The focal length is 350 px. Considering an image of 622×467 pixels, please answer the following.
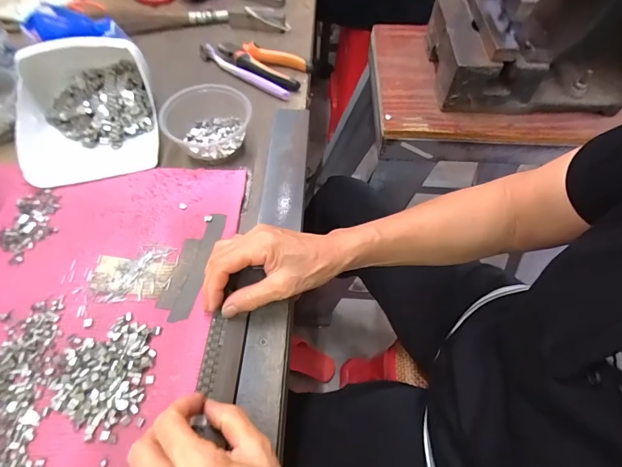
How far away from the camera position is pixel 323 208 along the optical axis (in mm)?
640

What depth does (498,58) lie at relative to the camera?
1.619 ft

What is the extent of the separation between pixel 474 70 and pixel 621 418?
0.462 metres

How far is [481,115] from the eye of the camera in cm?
54.8

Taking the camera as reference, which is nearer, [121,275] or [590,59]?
[121,275]

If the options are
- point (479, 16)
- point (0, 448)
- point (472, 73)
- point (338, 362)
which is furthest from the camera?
point (338, 362)

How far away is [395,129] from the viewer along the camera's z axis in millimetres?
537

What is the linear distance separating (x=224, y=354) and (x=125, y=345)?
90 millimetres

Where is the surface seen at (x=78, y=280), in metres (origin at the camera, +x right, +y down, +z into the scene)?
(-0.232, 0.046, 0.348)

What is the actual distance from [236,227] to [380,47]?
479mm

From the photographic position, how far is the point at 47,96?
461 mm

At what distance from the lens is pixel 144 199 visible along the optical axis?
40.2cm

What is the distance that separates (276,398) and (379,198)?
423 millimetres

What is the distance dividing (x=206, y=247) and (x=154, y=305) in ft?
0.248

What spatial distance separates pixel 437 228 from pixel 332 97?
46.32 inches

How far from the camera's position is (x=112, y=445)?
277 millimetres

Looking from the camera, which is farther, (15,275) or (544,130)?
(544,130)

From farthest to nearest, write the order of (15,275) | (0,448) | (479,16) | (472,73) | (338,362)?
(338,362)
(479,16)
(472,73)
(15,275)
(0,448)

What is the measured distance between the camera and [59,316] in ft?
1.077

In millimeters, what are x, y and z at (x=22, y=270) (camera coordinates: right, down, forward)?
(-290, 38, 352)

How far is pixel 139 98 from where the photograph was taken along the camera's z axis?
45.5 cm

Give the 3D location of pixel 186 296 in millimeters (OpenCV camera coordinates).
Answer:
(-122, 62, 342)
